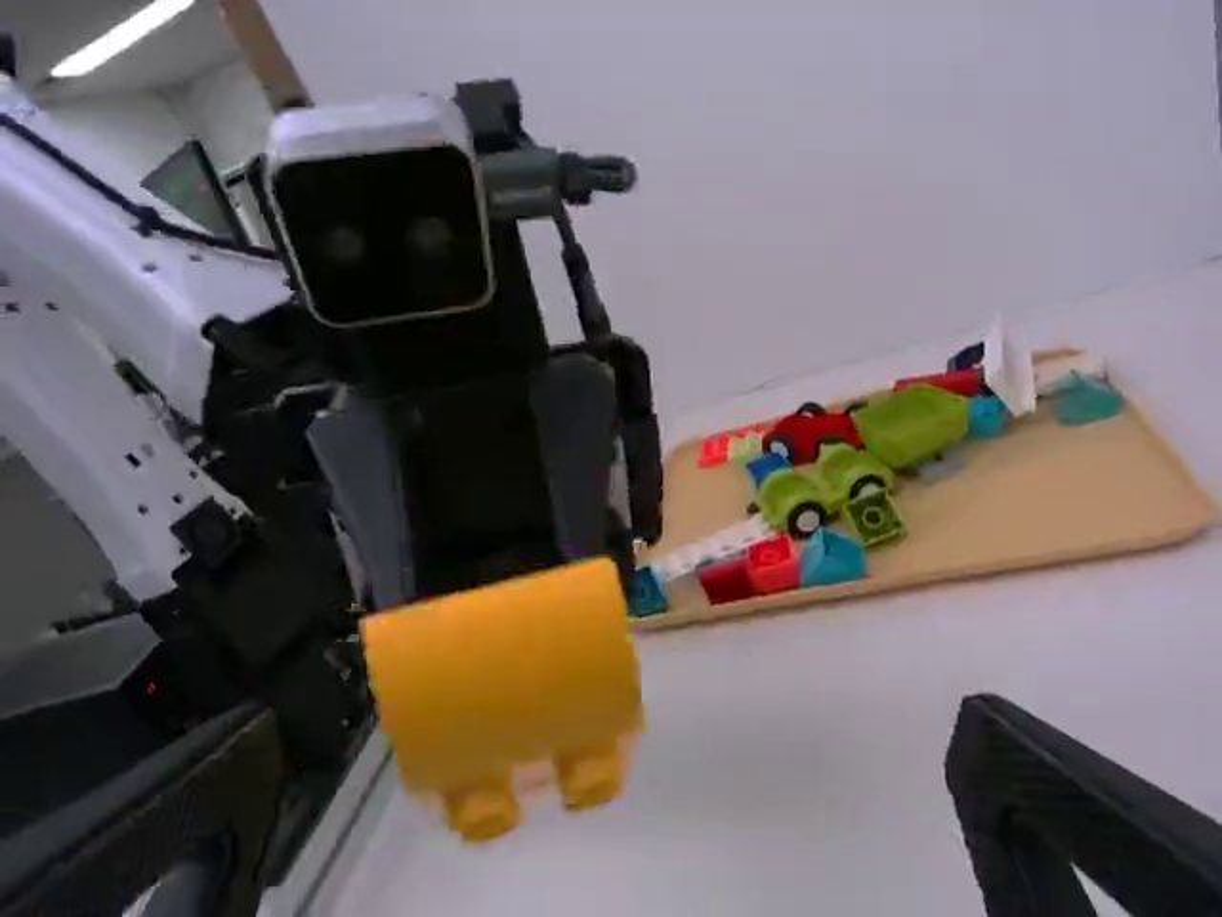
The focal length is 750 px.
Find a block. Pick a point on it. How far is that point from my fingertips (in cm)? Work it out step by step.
Where the fingertips would meet: at (618, 742), depth: about 9.5 cm
Block: at (506, 673), depth: about 9.4 cm
Ahead = object depth - fingertip depth = 9.4 - 9.5 = -0.1 cm
Right of the fingertips: about -1.4 cm
Down from the fingertips: about -0.9 cm
Distance = sqrt(ahead^2 + right^2 + down^2) = sqrt((-0.1)^2 + (-1.4)^2 + (-0.9)^2) = 1.7 cm
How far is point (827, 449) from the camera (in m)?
0.589
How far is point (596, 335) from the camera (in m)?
0.217
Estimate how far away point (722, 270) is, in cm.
76.7
